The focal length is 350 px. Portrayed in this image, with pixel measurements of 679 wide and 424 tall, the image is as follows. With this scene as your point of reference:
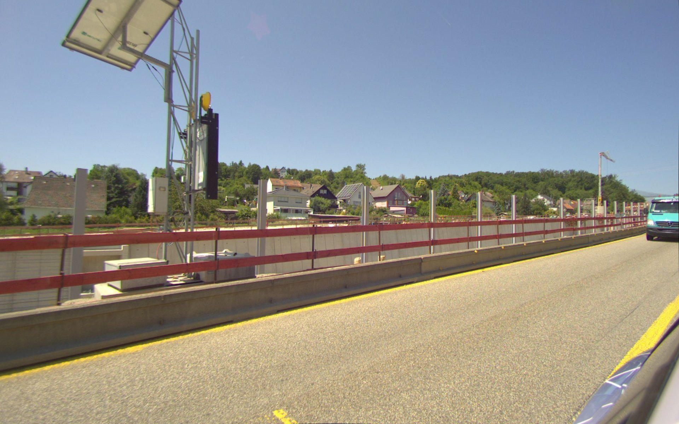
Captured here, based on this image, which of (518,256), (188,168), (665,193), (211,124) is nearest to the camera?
(211,124)

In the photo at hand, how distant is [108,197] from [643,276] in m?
75.8

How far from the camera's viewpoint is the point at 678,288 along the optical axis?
6633 millimetres

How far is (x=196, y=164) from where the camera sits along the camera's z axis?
711cm

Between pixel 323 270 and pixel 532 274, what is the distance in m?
32.9

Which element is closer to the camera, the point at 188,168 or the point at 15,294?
the point at 188,168

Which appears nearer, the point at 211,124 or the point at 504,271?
the point at 211,124

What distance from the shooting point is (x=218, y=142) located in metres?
6.36

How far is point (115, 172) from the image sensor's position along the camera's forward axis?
67.1m

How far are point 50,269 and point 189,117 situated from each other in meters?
25.4

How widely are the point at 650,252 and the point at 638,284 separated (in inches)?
288

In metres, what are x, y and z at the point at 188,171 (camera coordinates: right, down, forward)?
(-2.86, -0.68, 6.84)

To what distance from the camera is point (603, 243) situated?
609 inches

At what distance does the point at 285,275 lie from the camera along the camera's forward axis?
1447 inches

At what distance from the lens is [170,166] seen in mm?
6494

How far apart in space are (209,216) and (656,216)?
2055 inches

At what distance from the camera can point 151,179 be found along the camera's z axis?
633cm

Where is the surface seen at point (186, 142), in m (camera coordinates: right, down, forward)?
(-2.74, -1.17, 6.50)

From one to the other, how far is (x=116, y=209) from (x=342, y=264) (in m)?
37.3

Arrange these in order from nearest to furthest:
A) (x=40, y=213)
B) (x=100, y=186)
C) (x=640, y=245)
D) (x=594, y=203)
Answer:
(x=640, y=245) → (x=594, y=203) → (x=40, y=213) → (x=100, y=186)

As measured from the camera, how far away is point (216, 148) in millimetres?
6354

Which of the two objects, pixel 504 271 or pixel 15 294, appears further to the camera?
pixel 15 294

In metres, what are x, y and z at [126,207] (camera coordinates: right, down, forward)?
(-39.64, -0.12, 66.68)
